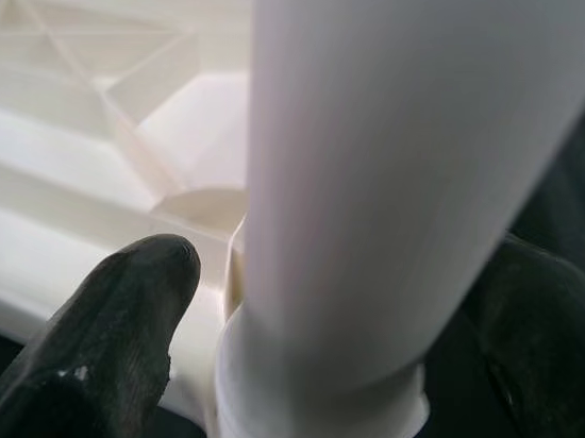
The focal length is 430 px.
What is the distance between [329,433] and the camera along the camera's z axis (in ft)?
0.260

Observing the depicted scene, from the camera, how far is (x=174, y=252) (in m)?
0.080

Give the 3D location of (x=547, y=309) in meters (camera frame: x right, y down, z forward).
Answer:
(0.039, 0.014, 0.067)

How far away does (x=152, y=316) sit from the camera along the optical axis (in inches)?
2.76

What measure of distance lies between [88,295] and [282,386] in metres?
0.036

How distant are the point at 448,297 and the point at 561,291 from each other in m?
0.016

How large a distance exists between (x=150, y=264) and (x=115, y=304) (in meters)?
0.011

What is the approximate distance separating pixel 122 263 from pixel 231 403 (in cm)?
3.7

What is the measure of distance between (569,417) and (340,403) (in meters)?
0.034

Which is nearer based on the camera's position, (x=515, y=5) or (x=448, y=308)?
(x=515, y=5)

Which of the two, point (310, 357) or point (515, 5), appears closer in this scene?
point (515, 5)

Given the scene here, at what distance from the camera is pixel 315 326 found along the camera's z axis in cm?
6.6

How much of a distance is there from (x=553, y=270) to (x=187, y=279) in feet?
0.203

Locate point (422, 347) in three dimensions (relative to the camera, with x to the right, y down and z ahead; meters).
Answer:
(0.022, 0.021, 0.073)

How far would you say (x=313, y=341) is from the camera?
6.8 centimetres

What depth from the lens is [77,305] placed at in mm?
63

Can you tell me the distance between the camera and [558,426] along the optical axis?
0.063m

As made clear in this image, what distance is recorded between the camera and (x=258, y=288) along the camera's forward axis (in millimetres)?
73

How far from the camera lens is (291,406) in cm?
7.8

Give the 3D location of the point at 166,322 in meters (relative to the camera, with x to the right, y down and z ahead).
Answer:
(-0.022, 0.018, 0.074)
